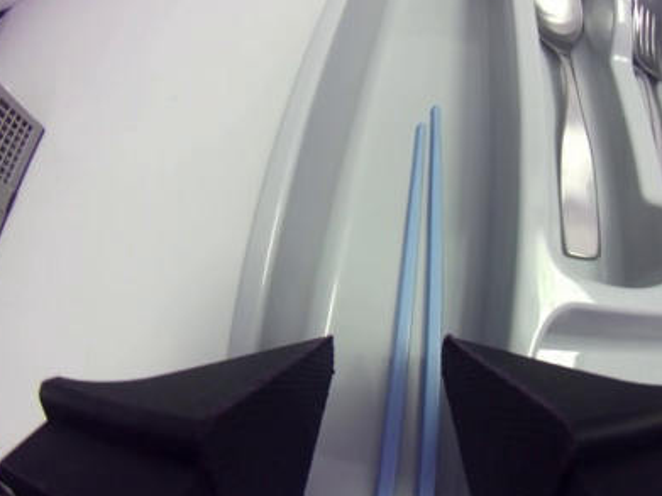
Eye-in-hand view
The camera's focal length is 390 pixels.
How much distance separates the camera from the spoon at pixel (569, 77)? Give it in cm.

16.4 centimetres

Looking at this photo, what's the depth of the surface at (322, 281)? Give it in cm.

15.5 centimetres

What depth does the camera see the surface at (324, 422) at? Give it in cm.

13.9 centimetres

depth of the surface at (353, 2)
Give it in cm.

15.4 centimetres

